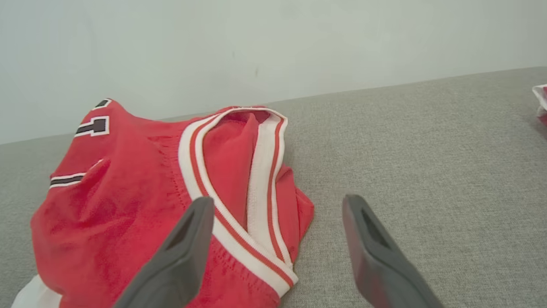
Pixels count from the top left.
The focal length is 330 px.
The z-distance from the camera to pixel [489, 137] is 0.28 metres.
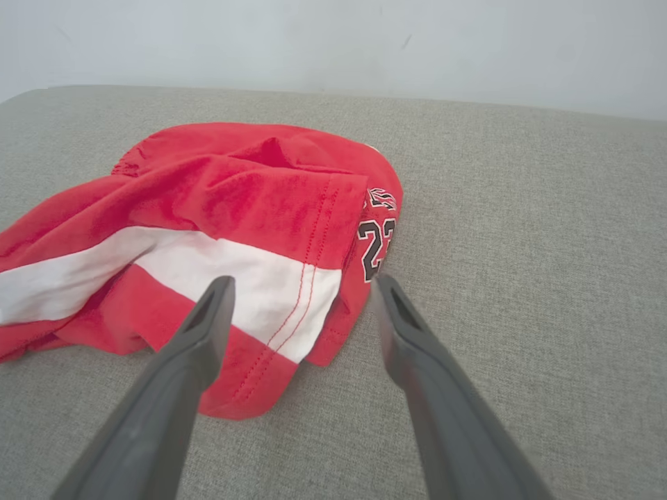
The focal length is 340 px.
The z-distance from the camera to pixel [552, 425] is 0.15 metres.
